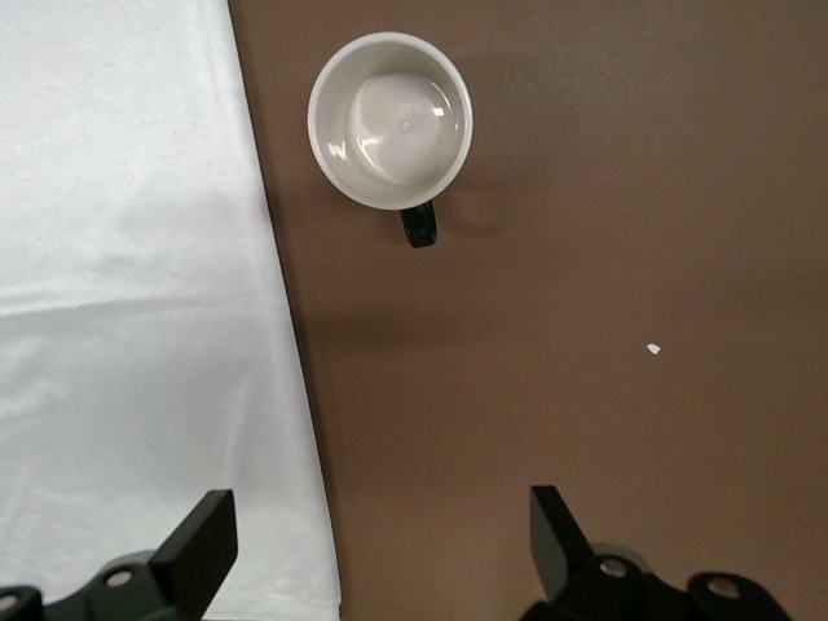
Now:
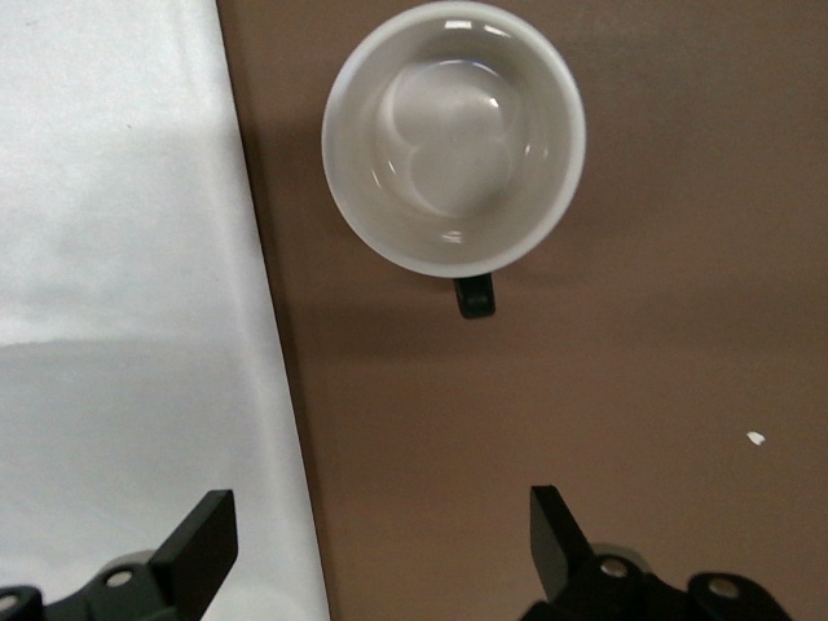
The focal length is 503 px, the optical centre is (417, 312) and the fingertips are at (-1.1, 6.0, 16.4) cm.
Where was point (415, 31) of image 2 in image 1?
[363, 53]
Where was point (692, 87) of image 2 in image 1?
[567, 83]
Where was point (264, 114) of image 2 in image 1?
[270, 119]
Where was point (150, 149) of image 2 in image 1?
[189, 148]
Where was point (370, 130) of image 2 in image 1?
[345, 125]
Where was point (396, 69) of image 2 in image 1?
[359, 82]
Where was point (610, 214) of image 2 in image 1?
[519, 176]
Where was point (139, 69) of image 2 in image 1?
[182, 91]
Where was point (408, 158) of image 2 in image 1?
[373, 145]
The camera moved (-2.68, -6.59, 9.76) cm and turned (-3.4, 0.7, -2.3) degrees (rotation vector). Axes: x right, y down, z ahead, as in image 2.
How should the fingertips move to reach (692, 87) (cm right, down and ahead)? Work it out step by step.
In image 1: (567, 83)
Lens distortion: small
With the camera's turn undone = (567, 83) rotated by (3.4, -0.7, 2.3) degrees = (574, 53)
Shift in x = 574 − 692 = -118 px
Pixels from centre = 574 − 417 = 157 px
Depth = (focal length × move right − pixels from centre × move ahead) ÷ shift = (503 × (-2.68) − 157 × 9.76) ÷ (-118) = (-1348.04 − 1532.32) ÷ (-118) = -2880.36 ÷ (-118) = 24.4 cm
Right of the camera ≈ 13.6 cm
Down from the camera ≈ -11.1 cm
From the fingertips = (right, down, depth) − fingertips = (13.6, -11.1, 24.4) − (-1.1, 6.0, 16.4) = (14.7, -17.1, 8.0) cm
Would the fingertips close on that exact spot? no
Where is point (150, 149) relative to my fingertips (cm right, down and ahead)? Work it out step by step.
In image 1: (189, 148)
Lens distortion: small
With the camera's turn undone = (189, 148) rotated by (3.4, -0.7, 2.3) degrees = (184, 104)
Shift in y = 104 − 149 = -45 px
Pixels from centre = 104 − 312 = -208 px
Depth = (focal length × move down − pixels from centre × move ahead) ÷ shift = (503 × (-6.59) − (-208) × 9.76) ÷ (-45) = (-3314.77 − (-2030.08)) ÷ (-45) = -1284.69 ÷ (-45) = 28.5 cm
Right of the camera ≈ -15.3 cm
Down from the camera ≈ -9.3 cm
From the fingertips = (right, down, depth) − fingertips = (-15.3, -9.3, 28.5) − (-1.1, 6.0, 16.4) = (-14.2, -15.3, 12.1) cm
Would the fingertips close on that exact spot? no
